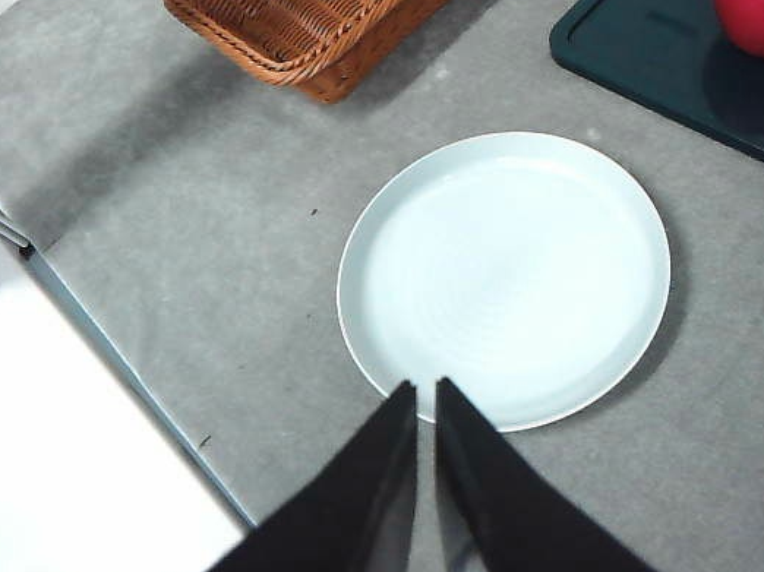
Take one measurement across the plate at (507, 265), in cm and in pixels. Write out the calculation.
Actual size ≈ 18.5 cm
Opposite edges: (342, 257), (665, 302)
Size in the image = √((665 − 342)² + (302 − 257)²) = 326 px
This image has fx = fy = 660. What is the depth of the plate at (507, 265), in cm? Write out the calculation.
Distance from the camera = focal length × actual size / size in the image = 660 × 18.5 / 326 = 37.5 cm
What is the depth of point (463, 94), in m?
0.462
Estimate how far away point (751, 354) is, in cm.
32.5
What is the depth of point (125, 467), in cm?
39.0
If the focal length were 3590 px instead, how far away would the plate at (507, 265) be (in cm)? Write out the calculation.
Distance from the camera = focal length × actual size / size in the image = 3590 × 18.5 / 326 = 203.7 cm
